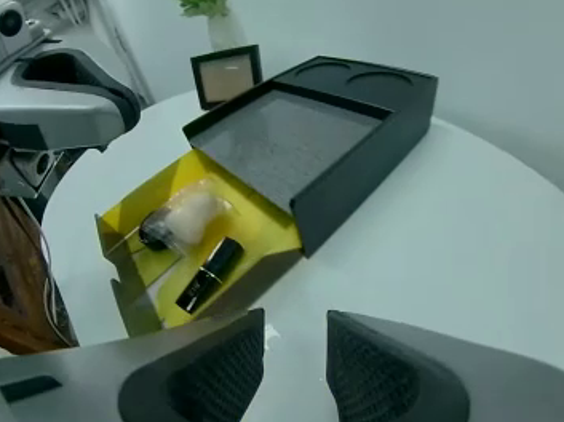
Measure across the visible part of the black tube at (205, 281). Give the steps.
True size ≈ 7.2 cm
Edges: (186, 309), (235, 241)
Size in the image = sqrt((235 - 186)^2 + (309 - 241)^2) = 84 px
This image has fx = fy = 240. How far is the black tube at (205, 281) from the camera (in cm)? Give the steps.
Depth = focal length * true size / size in the image = 240 * 7.2 / 84 = 20.6 cm
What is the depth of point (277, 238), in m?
0.232
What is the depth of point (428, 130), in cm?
31.6
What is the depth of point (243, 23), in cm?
53.4
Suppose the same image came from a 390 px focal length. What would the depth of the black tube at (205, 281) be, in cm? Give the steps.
Depth = focal length * true size / size in the image = 390 * 7.2 / 84 = 33.4 cm
